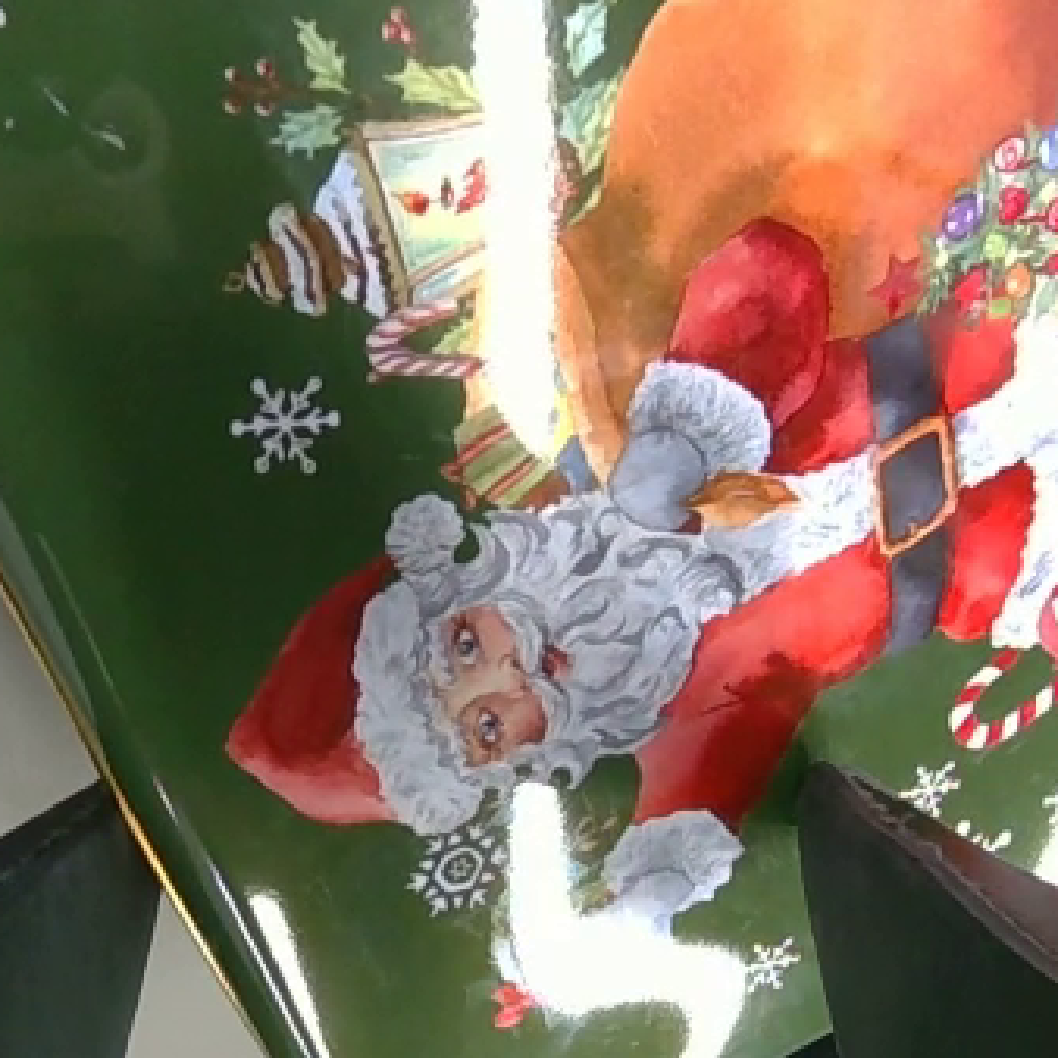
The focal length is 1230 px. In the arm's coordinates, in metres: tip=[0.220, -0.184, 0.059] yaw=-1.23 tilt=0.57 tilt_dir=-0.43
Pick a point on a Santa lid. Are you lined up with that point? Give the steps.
Santa lid: pixel (705, 514)
Where the gripper would land: (477, 797)
Offset right in the picture: about 0.017 m
Offset up in the picture: about 0.040 m
Picture right, in the arm's axes = (cos(yaw), sin(yaw)) = (cos(-1.23), sin(-1.23)) = (0.334, -0.942)
Picture up, in the arm's axes = (-sin(yaw), cos(yaw)) = (0.942, 0.334)
Move = offset right * picture right + offset up * picture up = 0.017 * (0.334, -0.942) + 0.040 * (0.942, 0.334) = (0.043, -0.003) m
New position = tip + move = (0.220, -0.184) + (0.043, -0.003) = (0.263, -0.187) m
Distance to move = sqrt(0.043^2 + (-0.003)^2) = 0.043 m
Lined up (within 0.02 m)? 0.043 >= 0.02, so no
